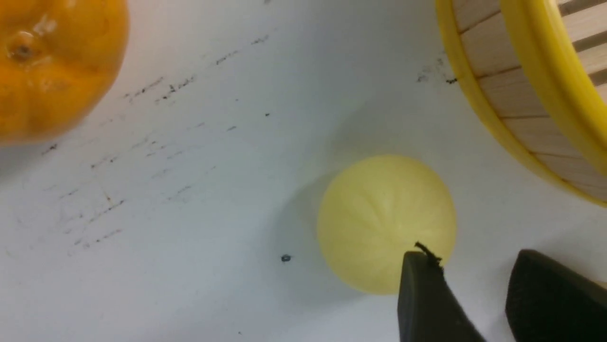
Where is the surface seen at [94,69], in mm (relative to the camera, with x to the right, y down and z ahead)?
(-71, -36, 143)

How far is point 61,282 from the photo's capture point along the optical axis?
18.6 cm

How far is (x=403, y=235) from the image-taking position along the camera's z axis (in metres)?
0.15

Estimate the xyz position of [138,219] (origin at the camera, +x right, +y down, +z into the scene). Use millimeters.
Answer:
(-72, 18, 184)

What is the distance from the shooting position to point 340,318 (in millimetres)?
189

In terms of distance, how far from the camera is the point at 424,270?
4.04 inches

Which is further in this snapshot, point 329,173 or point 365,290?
point 329,173

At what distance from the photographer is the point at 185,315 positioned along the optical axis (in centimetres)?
18.8

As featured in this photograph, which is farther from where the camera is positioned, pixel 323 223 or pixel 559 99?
pixel 323 223

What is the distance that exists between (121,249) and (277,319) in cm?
7.4

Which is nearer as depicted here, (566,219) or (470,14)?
(470,14)

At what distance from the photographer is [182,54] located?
17.8cm

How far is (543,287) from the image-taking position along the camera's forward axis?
0.10m

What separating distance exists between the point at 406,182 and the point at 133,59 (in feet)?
0.40

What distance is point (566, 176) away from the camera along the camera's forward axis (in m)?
0.16

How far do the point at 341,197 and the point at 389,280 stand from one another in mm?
34

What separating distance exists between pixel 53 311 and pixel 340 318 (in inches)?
4.92
